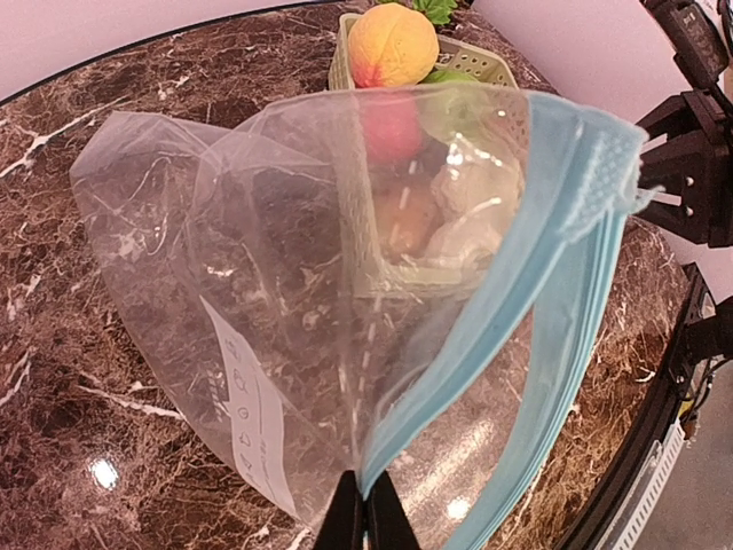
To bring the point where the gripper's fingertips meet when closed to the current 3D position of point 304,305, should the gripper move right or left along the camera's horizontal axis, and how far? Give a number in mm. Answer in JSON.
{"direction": "left", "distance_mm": 41}

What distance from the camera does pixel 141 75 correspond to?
0.338 meters

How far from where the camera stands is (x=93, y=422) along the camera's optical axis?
0.740 feet

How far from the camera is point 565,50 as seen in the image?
1.950 feet

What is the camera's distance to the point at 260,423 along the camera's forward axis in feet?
0.830

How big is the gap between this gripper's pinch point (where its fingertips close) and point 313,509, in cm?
19.7

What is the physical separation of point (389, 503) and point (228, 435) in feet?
0.692

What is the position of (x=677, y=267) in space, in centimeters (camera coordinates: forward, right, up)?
(54.1, 57.4, 1.6)

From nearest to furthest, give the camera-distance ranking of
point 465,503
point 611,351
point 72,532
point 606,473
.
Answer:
point 72,532
point 465,503
point 606,473
point 611,351

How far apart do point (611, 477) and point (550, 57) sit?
72.1 cm

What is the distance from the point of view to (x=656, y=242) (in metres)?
0.538

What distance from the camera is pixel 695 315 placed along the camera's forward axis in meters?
0.504

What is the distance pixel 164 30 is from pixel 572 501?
710mm

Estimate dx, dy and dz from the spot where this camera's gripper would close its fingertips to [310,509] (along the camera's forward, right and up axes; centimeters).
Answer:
(15.7, -3.6, -11.4)

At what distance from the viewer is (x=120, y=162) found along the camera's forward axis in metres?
0.289

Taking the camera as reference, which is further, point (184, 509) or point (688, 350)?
point (688, 350)

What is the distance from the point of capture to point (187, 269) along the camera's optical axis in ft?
0.902

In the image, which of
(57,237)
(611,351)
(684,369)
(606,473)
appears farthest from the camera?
(684,369)

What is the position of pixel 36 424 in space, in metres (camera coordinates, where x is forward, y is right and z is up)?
(0.208, -0.236, -0.109)

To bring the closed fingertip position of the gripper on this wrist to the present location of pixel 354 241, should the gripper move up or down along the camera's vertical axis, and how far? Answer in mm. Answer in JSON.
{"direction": "up", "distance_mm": 80}

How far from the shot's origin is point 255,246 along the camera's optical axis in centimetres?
28.6

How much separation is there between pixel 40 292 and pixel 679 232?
447 mm

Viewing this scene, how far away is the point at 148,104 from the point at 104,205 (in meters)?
0.124

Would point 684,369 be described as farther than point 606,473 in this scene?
Yes

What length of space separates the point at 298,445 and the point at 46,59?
0.474 metres

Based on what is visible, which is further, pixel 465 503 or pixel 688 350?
pixel 688 350

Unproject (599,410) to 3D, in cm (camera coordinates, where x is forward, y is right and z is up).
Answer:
(37.0, 27.5, -15.2)
